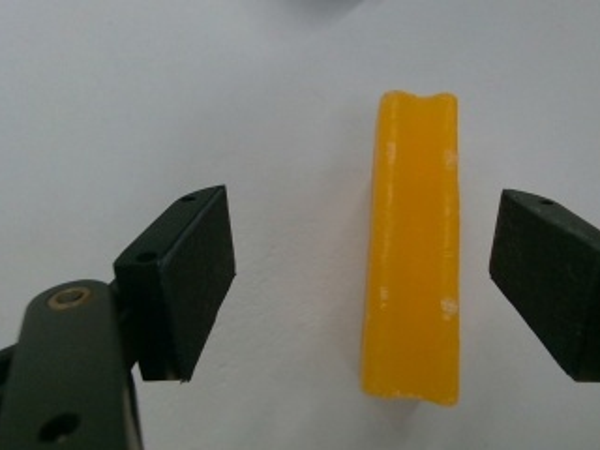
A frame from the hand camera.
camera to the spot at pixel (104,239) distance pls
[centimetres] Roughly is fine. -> 21 centimetres
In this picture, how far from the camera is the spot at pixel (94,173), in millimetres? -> 228 millimetres
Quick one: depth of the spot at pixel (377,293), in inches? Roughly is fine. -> 5 inches
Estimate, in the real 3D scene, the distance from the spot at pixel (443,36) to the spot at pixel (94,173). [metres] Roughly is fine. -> 0.21 metres
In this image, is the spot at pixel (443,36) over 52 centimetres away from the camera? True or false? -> False
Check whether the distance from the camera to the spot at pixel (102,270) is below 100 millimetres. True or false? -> False
